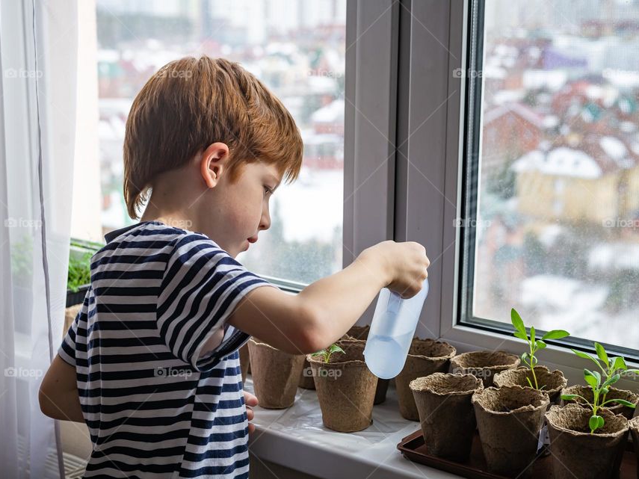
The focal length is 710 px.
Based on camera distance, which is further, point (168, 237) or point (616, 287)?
point (616, 287)

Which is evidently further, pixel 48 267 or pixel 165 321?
pixel 48 267

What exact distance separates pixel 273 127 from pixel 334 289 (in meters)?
0.28

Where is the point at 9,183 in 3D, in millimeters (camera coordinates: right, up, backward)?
(-580, 105, -1327)

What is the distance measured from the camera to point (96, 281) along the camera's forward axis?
85cm

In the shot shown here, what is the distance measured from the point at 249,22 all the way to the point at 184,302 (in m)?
0.88

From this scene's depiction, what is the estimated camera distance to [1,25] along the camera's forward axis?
4.22ft

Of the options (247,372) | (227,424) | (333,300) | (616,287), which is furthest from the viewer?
(247,372)

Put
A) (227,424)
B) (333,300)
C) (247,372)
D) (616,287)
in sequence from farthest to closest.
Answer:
(247,372) → (616,287) → (227,424) → (333,300)

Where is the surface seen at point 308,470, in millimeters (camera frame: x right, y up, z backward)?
(-17, -345, -1067)

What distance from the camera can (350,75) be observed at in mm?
1259

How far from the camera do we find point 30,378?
134cm

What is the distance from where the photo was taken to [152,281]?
0.78 meters

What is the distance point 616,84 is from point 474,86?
216 millimetres

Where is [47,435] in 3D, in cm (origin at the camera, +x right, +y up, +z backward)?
(-52, -38, -136)

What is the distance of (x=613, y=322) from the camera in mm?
1093

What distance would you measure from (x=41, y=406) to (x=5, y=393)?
41cm

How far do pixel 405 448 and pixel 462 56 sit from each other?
606mm

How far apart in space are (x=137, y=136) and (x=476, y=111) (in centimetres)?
55

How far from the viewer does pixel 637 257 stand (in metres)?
1.06

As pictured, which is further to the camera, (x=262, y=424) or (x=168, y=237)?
(x=262, y=424)

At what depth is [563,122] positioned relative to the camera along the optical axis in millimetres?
1086

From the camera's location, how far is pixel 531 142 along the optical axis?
3.69 ft
